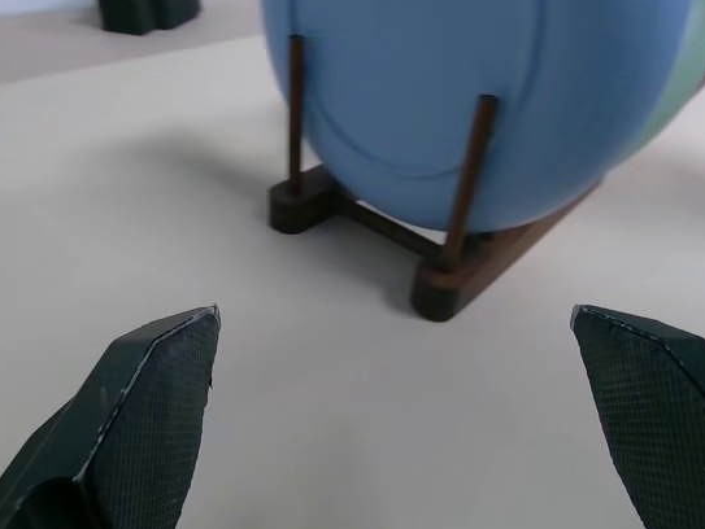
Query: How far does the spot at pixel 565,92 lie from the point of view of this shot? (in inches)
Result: Estimated at 6.7 in.
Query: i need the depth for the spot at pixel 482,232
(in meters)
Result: Close to 0.249 m.
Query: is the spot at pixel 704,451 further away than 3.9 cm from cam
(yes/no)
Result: yes
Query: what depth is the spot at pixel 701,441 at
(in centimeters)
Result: Roughly 6.6 cm.
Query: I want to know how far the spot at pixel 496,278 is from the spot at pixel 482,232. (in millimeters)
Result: Looks like 23 mm.
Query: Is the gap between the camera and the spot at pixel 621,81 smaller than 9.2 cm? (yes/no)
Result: no
